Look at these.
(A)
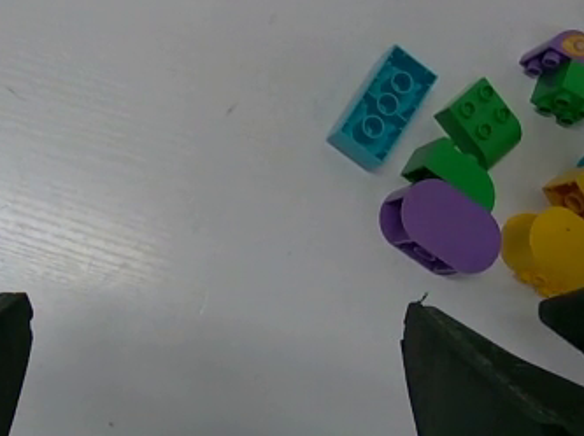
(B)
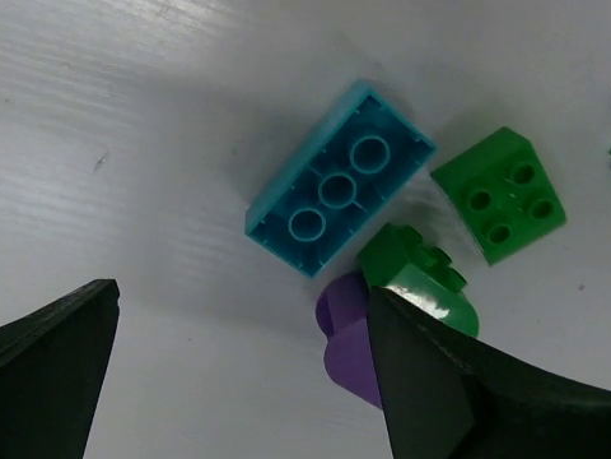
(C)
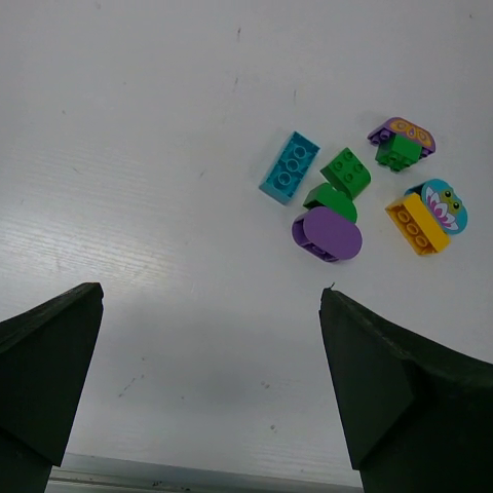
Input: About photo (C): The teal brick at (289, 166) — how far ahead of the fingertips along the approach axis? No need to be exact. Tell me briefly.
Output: Roughly 238 millimetres.
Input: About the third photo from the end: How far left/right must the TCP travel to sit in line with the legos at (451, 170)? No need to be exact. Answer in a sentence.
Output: My estimate is 120 millimetres to the right.
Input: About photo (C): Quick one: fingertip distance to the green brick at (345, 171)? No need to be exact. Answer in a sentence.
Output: The green brick at (345, 171) is 301 millimetres away.
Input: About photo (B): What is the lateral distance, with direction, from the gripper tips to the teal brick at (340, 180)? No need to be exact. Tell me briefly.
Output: About 34 millimetres to the right, I think.
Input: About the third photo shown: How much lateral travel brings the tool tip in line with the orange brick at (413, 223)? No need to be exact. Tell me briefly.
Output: Estimate: 197 millimetres to the right.
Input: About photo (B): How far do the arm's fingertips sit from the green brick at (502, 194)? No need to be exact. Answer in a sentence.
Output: That's about 100 millimetres.
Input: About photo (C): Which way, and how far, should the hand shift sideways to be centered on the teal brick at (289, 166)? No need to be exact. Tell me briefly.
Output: 68 millimetres to the right, approximately.
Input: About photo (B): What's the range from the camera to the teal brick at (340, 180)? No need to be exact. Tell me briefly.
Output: 175 millimetres or so.
